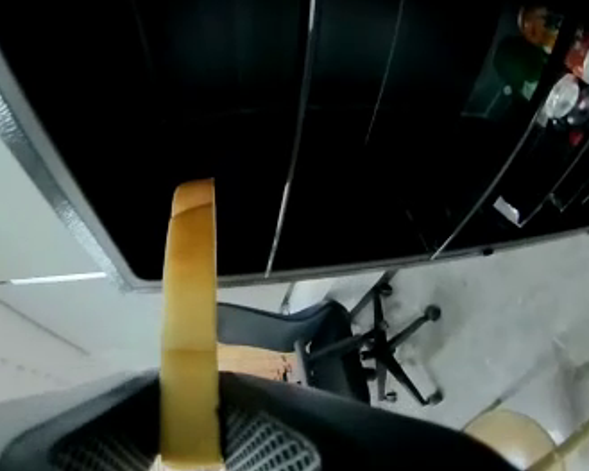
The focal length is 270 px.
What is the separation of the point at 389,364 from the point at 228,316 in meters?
0.847

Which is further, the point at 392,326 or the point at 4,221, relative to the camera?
the point at 392,326

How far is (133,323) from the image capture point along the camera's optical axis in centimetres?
181.5

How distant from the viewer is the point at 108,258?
8.52 inches

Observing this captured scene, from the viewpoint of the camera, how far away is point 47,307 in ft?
4.389

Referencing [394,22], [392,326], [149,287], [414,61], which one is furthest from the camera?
[392,326]

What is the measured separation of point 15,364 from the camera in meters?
1.416

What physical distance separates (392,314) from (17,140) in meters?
1.694

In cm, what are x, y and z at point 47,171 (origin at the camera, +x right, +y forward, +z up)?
(-15.5, 12.4, 4.5)

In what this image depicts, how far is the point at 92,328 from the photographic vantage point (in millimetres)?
1768

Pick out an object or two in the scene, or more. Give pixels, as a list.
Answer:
- bread slice [192, 310]

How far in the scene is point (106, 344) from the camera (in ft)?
7.068

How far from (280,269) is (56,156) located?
0.244 metres

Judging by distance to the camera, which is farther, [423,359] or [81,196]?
[423,359]

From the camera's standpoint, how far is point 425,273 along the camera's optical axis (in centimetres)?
131.4

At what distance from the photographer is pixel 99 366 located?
89.84 inches

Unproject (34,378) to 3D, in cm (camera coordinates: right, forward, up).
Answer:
(-243.1, 164.2, -148.9)

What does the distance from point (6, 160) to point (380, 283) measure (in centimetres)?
181.2
